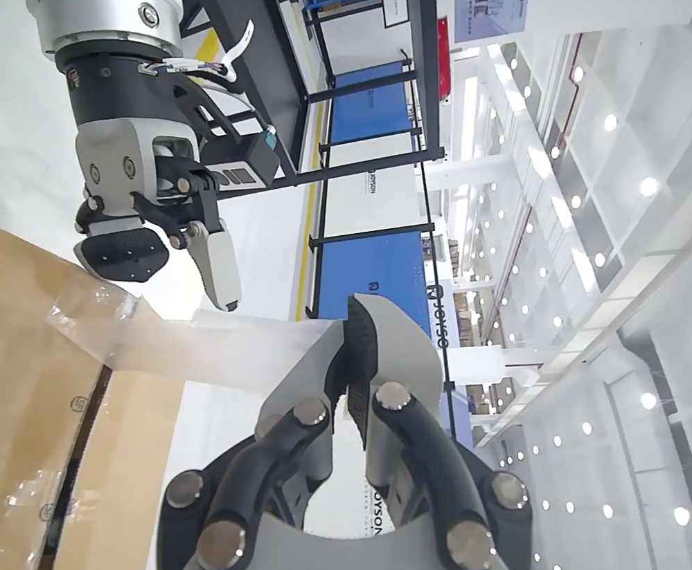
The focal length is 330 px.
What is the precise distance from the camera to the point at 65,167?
0.422 metres

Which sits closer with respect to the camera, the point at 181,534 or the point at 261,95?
the point at 181,534

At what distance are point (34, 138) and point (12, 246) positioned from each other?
0.280 metres

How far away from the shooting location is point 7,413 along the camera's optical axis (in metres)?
0.186

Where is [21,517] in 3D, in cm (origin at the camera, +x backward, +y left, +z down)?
(-17.8, 19.0, 13.5)

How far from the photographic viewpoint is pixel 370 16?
2.820 meters

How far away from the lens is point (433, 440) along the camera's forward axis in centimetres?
7.4

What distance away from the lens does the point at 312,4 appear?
9.001ft

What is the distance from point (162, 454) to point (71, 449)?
0.106 m

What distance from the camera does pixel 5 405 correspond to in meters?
0.186

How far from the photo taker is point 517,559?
5.8cm

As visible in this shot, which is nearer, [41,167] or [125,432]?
[125,432]

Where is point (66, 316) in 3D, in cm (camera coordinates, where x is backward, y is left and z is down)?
(-22.5, 19.1, 2.3)

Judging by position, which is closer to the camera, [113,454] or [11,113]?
[113,454]

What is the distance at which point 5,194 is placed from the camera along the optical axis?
353 millimetres

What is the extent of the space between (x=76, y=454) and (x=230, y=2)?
2.308 feet

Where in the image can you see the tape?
(285, 349)

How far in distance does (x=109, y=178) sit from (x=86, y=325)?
10.4 cm
